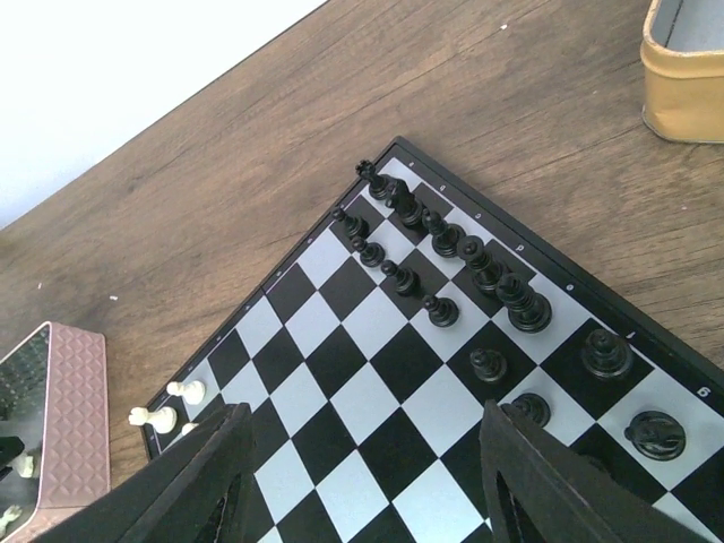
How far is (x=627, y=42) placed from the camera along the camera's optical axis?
25.4 centimetres

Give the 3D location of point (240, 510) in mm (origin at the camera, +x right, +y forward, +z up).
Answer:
(-24, 89, -49)

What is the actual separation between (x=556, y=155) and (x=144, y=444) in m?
0.336

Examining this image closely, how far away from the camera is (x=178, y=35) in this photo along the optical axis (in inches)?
19.41

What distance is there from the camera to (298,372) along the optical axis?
0.267m

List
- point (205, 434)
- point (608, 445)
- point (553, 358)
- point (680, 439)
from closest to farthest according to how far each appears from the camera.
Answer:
1. point (205, 434)
2. point (680, 439)
3. point (608, 445)
4. point (553, 358)

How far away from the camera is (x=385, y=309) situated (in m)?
0.252

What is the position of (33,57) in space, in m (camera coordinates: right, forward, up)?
(-0.369, 0.495, 0.243)

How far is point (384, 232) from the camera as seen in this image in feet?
0.898

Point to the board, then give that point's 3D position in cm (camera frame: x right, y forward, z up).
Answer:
(373, 396), at (0.7, 23.5, -6.7)

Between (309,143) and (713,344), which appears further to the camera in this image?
(309,143)

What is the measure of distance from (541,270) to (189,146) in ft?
1.336

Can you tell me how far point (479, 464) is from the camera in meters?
0.196

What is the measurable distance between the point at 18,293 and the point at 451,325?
60.5cm

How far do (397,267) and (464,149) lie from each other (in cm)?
10.1

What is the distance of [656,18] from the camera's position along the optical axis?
19.3 centimetres

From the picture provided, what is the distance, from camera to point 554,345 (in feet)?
0.649

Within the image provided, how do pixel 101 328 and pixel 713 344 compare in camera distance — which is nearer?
pixel 713 344
